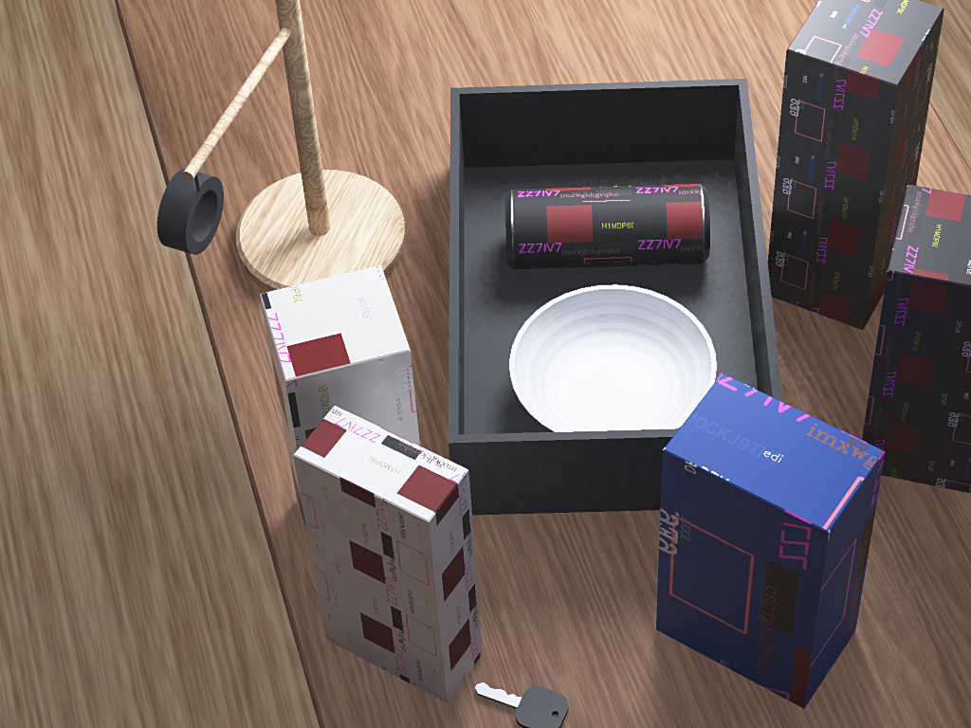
> Could you estimate how far the can near (607, 227) is from the camera?
[A] 0.88 meters
[B] 0.53 meters
[C] 1.47 meters
[C]
> how far away is the box near (764, 537) from the camera in this shot
[A] 2.52 meters
[B] 1.20 meters
[B]
> Compute the depth of the point at (712, 647) in camera coordinates.
[A] 2.47 meters
[B] 1.31 meters
[B]
> In this image, is the bowl near (612, 361) over 0.59 meters away from the camera?
[A] No
[B] Yes
[B]
> Please tell me whether the point at (466, 214) or the point at (742, 660) is farther from the camera.
[A] the point at (466, 214)
[B] the point at (742, 660)
[A]
> Distance to the point at (244, 697) exceeds distance to the point at (825, 126) by how much?
[A] 0.74 meters
[B] 0.40 meters
[C] 0.21 meters
[D] 0.11 meters
[A]
> From this vantage point, how far off is the point at (476, 471)?
[A] 1.36 meters
[B] 0.63 meters
[A]
> how far away is the box near (764, 537) from the can near (607, 227)
[A] 0.34 meters
[B] 0.18 meters
[A]
